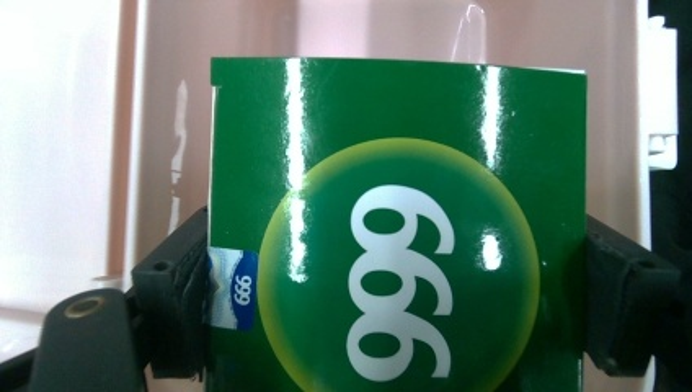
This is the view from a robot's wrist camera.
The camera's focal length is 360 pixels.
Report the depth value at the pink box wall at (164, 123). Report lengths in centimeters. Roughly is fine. 24
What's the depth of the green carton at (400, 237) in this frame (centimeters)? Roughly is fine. 7
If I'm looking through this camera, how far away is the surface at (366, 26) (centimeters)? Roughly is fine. 24
